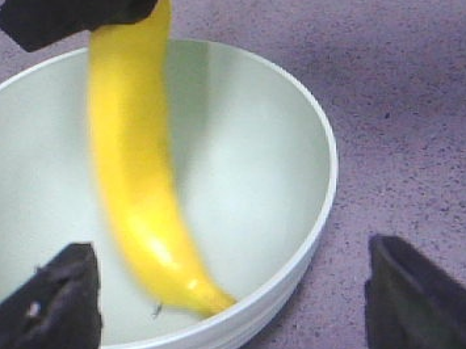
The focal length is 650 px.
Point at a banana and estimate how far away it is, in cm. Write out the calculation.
Location: (126, 82)
Opposite edges: (119, 25), (180, 307)
Size in the image = √((180 - 119)² + (307 - 25)²) = 289 px
Actual size ≈ 13.7 cm
Depth = focal length × actual size / size in the image = 650 × 13.7 / 289 = 30.8 cm
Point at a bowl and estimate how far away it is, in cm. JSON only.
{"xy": [3, 196], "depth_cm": 34.9}
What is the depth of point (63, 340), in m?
0.090
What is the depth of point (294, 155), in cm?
33.5
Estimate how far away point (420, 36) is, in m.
0.520
